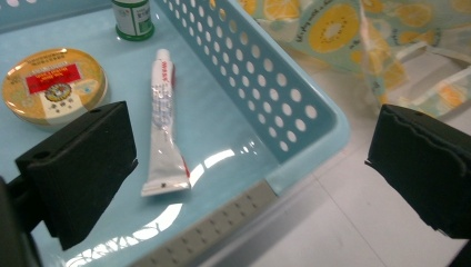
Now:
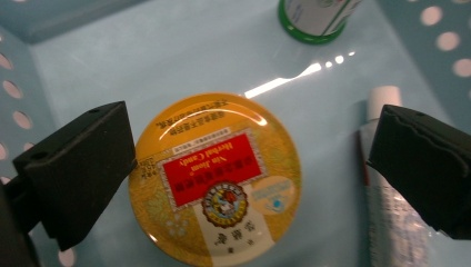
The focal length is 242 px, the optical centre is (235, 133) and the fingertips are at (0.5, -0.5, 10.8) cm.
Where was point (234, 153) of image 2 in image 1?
[67, 71]
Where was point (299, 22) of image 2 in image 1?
[122, 29]
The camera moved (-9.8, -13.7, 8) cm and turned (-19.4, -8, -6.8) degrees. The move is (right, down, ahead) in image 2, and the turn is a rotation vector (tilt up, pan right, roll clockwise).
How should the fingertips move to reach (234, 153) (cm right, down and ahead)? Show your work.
Match in image 1: (67, 71)
Lens distortion: small
With the camera's turn undone = (67, 71) rotated by (19.4, 8, 6.8) degrees = (104, -39)
Disparity in y = -39 - 153 = -192 px
Pixels from centre = -39 - 133 = -172 px
Depth = (focal length * move down - pixels from centre * move ahead) / disparity = (242 * (-13.7) - (-172) * 8) / (-192) = (-3315.4 - (-1376)) / (-192) = -1939.4 / (-192) = 10.1 cm
Right of the camera = (x - centre x) * depth / focal length = (234 - 235) * 10.1 / 242 = 0.0 cm
Down from the camera = (y - centre y) * depth / focal length = (153 - 133) * 10.1 / 242 = 0.8 cm
Offset = (right, down, depth) - fingertips = (0.0, 0.8, 10.1) - (0.5, -0.5, 10.8) = (-0.5, 1.3, -0.7) cm
Between the fingers? maybe
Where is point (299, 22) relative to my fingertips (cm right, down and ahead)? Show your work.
Match in image 1: (122, 29)
Lens distortion: small
With the camera's turn undone = (122, 29) rotated by (19.4, 8, 6.8) degrees = (159, -94)
Disparity in x = 159 - 299 = -140 px
Pixels from centre = 159 - 235 = -76 px
Depth = (focal length * move right - pixels from centre * move ahead) / disparity = (242 * (-9.8) - (-76) * 8) / (-140) = (-2371.6 - (-608)) / (-140) = -1763.6 / (-140) = 12.6 cm
Right of the camera = (x - centre x) * depth / focal length = (299 - 235) * 12.6 / 242 = 3.3 cm
Down from the camera = (y - centre y) * depth / focal length = (22 - 133) * 12.6 / 242 = -5.8 cm
Offset = (right, down, depth) - fingertips = (3.3, -5.8, 12.6) - (0.5, -0.5, 10.8) = (2.8, -5.3, 1.8) cm
Between the fingers? no
